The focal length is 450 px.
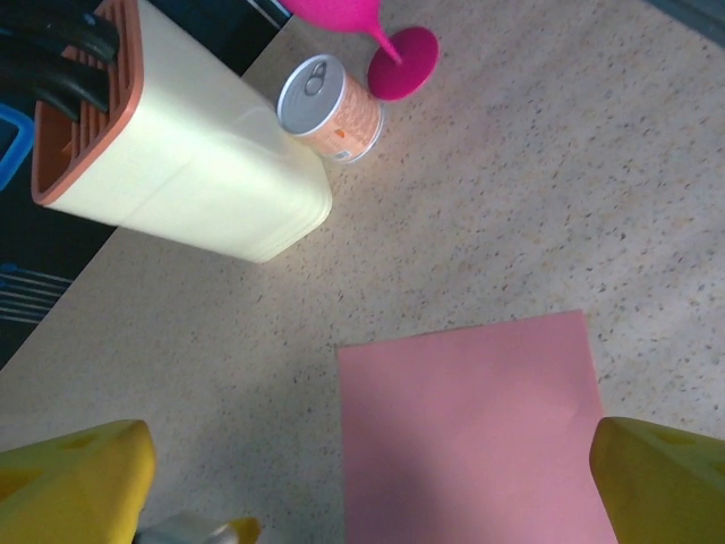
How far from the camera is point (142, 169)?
28.8 cm

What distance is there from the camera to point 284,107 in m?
0.397

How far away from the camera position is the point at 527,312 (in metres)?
0.304

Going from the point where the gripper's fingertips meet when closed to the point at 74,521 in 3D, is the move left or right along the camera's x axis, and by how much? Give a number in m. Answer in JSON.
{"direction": "left", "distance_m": 0.049}

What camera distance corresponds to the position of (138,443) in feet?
0.294

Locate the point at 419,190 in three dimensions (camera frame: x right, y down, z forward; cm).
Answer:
(4.7, -7.2, 37.4)

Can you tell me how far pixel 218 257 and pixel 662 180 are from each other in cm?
42.4

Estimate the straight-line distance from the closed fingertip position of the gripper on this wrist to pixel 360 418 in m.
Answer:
0.276

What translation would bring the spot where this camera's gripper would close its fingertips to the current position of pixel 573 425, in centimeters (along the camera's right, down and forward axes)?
(12.9, 5.8, 18.0)

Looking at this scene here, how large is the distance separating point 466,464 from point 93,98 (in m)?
0.339

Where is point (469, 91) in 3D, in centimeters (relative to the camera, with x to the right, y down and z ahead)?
(8.8, -15.5, 36.8)

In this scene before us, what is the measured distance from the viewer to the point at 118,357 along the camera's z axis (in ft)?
1.891

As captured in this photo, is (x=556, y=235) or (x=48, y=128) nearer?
(x=556, y=235)

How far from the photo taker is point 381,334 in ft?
1.195

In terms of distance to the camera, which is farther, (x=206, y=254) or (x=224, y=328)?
(x=206, y=254)

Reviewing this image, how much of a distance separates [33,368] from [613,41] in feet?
2.879

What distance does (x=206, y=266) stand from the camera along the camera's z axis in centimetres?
51.4

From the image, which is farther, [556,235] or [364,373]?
[364,373]

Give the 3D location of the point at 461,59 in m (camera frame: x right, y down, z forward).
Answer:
(0.084, -0.187, 0.380)

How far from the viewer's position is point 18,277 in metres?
0.655

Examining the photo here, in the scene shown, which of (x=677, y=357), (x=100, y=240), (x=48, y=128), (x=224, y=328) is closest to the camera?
(x=677, y=357)

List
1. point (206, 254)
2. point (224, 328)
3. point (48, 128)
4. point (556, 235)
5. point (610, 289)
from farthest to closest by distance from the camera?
point (206, 254), point (224, 328), point (48, 128), point (556, 235), point (610, 289)

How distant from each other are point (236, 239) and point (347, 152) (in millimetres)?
129

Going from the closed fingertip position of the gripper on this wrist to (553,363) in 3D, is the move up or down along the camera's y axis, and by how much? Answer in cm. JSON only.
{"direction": "down", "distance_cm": 2.2}

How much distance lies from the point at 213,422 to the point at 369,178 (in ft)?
0.952

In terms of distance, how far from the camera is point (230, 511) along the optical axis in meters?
0.412

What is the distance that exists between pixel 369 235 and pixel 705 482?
13.32 inches
